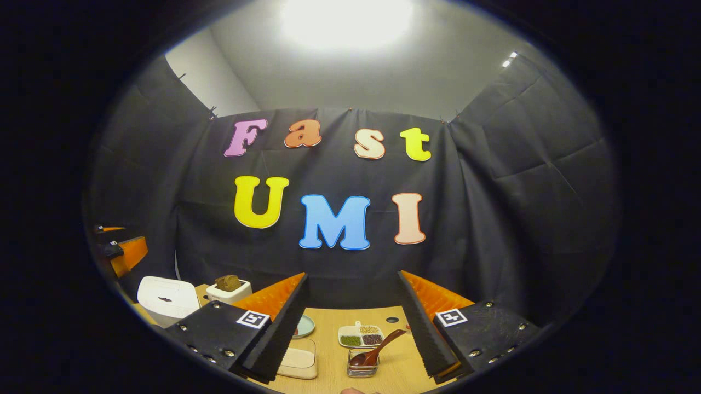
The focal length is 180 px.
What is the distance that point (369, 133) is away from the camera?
107.3cm

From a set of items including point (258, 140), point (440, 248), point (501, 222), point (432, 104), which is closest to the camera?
point (501, 222)

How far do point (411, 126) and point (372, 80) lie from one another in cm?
126.2

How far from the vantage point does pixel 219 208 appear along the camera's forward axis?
0.788 meters

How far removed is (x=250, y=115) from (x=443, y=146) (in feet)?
4.549

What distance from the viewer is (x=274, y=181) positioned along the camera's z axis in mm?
889

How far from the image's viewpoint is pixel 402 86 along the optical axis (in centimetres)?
176.3

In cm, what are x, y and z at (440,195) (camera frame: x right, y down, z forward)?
(51.1, -3.1, 92.3)

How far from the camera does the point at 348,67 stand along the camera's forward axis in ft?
5.051

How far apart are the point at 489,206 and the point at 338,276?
0.859 meters

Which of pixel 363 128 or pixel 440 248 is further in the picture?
pixel 363 128

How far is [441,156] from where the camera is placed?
1021 mm

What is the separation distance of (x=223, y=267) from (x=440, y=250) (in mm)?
1189

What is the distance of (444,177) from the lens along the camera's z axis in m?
0.948

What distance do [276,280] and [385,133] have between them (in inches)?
47.20

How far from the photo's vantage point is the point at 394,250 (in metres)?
0.837

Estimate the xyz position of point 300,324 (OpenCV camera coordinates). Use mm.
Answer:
(-200, 559, 506)

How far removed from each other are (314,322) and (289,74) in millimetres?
2793

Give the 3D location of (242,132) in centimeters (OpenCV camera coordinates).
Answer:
(-72.0, -50.6, 91.8)

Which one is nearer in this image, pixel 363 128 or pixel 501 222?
pixel 501 222

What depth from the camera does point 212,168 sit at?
82.7cm

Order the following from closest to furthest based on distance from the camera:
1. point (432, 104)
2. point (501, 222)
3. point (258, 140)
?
point (501, 222) < point (258, 140) < point (432, 104)

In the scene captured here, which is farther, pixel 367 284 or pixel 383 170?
pixel 383 170
